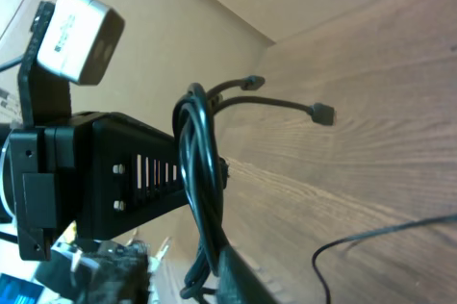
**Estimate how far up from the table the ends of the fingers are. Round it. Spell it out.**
Thirty centimetres

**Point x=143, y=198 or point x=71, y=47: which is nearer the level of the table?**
Point x=143, y=198

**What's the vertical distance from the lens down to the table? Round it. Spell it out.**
Thirty-four centimetres

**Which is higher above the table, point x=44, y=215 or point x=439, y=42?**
Point x=44, y=215

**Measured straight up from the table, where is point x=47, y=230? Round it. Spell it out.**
Thirty-four centimetres

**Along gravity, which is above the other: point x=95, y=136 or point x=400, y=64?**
Point x=95, y=136

